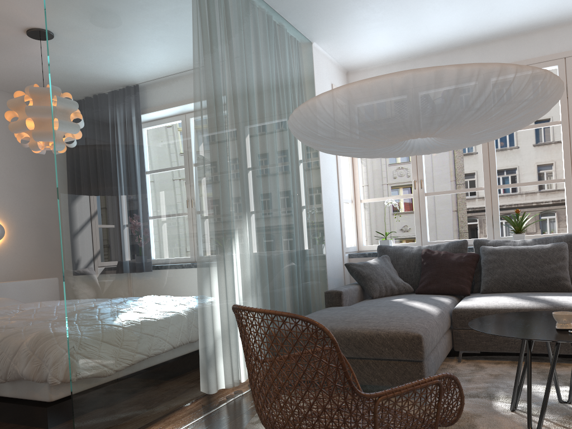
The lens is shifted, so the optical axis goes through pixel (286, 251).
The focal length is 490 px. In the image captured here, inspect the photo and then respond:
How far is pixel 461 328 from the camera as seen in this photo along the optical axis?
352 cm

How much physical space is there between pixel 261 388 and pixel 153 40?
1882 mm

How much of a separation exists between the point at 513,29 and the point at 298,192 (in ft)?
8.48

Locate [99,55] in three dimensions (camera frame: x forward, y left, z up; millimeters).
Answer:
(2236, 846, 890)

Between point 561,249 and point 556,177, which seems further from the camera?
point 556,177

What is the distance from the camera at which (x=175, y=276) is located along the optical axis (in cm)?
262

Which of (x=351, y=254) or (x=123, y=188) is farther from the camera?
(x=351, y=254)

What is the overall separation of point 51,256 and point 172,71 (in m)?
3.85

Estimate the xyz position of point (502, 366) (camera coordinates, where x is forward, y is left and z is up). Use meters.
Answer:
(3.37, -1.48, -0.78)

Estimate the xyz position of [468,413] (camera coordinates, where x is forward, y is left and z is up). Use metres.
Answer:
(2.52, -0.94, -0.83)

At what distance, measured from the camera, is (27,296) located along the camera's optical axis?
16.4 ft

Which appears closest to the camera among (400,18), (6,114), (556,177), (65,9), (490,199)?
(65,9)

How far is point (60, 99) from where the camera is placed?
203 centimetres

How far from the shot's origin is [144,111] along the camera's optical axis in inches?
97.9

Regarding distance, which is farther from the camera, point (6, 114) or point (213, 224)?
point (6, 114)

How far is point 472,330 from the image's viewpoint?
3490mm

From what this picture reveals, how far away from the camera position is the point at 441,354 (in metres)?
3.13

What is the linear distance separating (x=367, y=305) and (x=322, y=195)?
1270 millimetres

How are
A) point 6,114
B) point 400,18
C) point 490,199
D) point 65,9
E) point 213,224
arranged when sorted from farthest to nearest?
point 490,199 > point 400,18 > point 6,114 > point 213,224 > point 65,9

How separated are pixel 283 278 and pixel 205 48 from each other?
170cm

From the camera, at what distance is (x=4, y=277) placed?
523 cm

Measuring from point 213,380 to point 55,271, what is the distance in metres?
3.73

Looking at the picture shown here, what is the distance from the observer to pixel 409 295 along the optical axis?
4.22m
